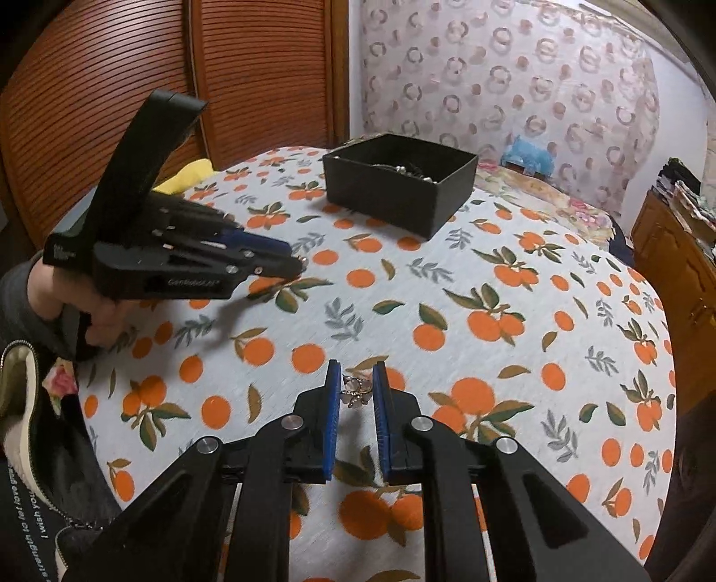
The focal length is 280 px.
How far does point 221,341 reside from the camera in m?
0.174

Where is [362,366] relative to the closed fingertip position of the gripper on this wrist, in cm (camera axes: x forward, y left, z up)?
(3.2, -0.2, -0.2)

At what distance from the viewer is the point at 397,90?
1.688m

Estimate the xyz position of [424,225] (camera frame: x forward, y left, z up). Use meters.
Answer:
(0.236, -0.061, 0.069)

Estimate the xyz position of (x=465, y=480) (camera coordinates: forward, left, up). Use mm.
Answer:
(52, -26, -42)

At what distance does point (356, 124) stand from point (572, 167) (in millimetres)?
1804

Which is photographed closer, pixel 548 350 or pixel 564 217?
pixel 548 350

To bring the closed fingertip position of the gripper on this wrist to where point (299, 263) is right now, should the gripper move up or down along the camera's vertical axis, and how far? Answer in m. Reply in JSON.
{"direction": "up", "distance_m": 0.066}

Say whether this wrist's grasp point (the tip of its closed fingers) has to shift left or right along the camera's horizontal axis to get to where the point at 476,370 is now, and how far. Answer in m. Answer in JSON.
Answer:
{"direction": "right", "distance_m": 0.073}

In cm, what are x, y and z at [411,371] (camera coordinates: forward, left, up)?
(15.8, -3.3, -4.1)

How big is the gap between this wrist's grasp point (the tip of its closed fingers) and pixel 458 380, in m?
0.065

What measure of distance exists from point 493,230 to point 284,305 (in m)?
0.219

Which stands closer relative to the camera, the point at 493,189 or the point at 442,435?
the point at 442,435

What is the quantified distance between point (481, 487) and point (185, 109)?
17.8cm

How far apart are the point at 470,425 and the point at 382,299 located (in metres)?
0.105

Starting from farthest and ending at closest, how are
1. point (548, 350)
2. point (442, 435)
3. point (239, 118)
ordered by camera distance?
point (239, 118) → point (548, 350) → point (442, 435)

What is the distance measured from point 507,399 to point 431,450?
0.106 m

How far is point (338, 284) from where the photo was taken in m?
0.209

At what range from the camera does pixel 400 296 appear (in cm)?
19.8

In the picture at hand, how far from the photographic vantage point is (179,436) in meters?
0.126

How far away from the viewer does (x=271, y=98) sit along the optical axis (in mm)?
857

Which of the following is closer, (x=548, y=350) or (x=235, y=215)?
(x=548, y=350)

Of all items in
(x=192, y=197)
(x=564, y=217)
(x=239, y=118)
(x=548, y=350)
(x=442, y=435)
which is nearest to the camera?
(x=442, y=435)

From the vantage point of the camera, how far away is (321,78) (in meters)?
0.996

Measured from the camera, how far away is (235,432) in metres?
0.132

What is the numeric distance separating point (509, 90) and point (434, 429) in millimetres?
2174

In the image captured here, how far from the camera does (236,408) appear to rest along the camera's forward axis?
0.466 ft
